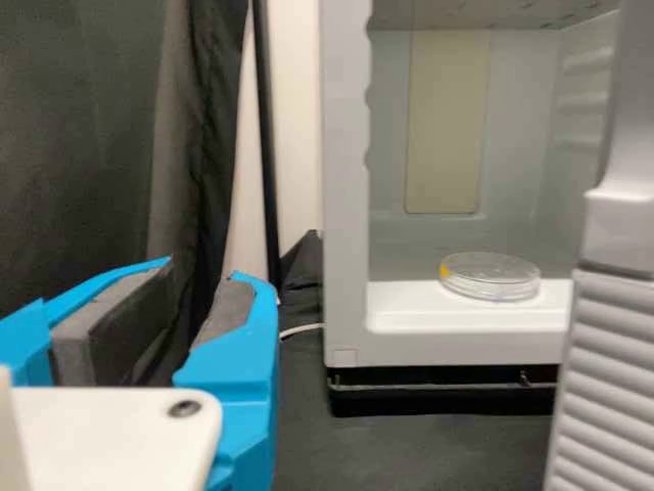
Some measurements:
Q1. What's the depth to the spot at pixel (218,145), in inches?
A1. 37.8 in

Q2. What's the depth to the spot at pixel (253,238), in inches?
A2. 41.6 in

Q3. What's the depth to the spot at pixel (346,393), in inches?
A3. 13.8 in

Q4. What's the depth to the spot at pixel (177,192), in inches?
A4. 36.0 in

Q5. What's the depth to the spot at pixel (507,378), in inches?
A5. 13.4 in

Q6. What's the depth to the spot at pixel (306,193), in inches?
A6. 40.8 in

